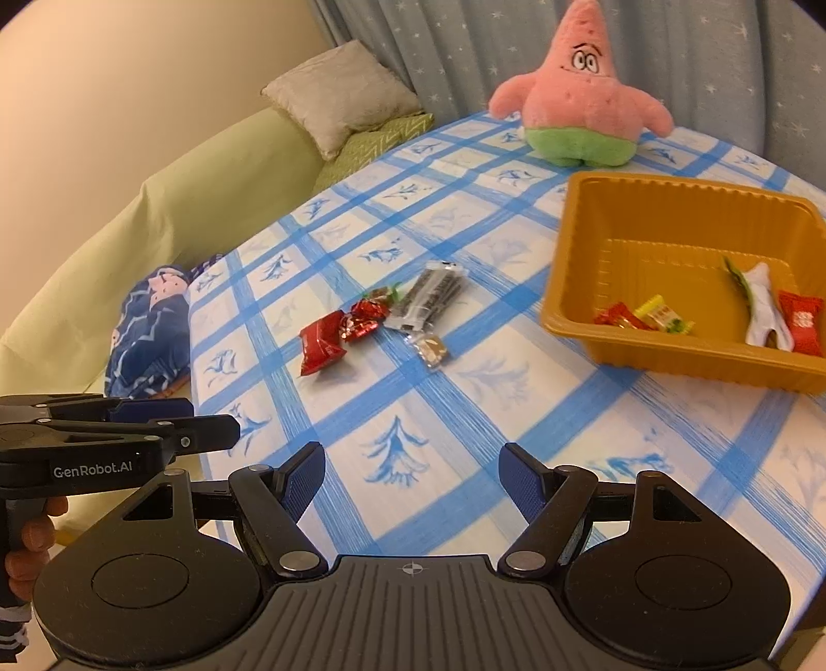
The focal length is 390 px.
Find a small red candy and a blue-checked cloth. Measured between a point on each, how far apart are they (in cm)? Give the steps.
Small red candy: at (319, 338), depth ~ 33.2 cm
Blue-checked cloth: at (411, 438), depth ~ 27.9 cm
Offset in the image plane ~ 11.0 cm
Depth offset = 33.2 - 27.9 = 5.3 cm
Distance = sqrt(offset in the image plane**2 + depth offset**2) = sqrt(11.0**2 + 5.3**2) = 12.2 cm
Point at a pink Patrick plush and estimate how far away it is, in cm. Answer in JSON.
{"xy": [581, 115], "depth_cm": 36.6}
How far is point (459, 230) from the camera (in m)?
0.43
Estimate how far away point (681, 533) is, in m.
0.06
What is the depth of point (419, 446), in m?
0.27
